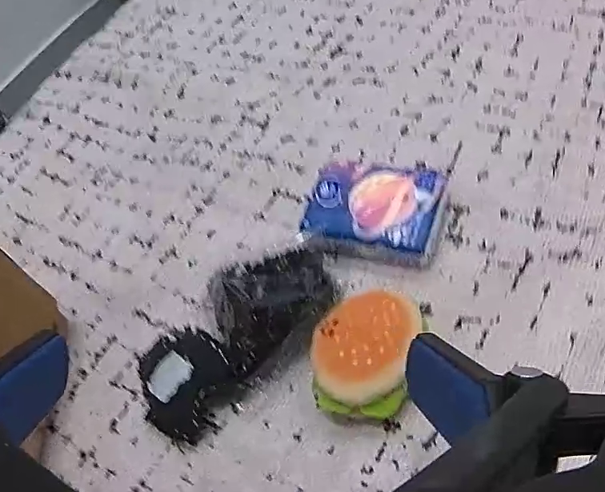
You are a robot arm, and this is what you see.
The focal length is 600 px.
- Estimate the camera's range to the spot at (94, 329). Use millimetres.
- 351 mm
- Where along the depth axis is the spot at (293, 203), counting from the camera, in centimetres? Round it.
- 36 cm
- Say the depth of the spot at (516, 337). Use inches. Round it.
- 10 in
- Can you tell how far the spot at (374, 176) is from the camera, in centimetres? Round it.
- 32 cm
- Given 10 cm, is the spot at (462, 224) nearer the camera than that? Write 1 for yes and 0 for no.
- 0
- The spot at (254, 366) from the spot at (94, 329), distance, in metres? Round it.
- 0.12 m
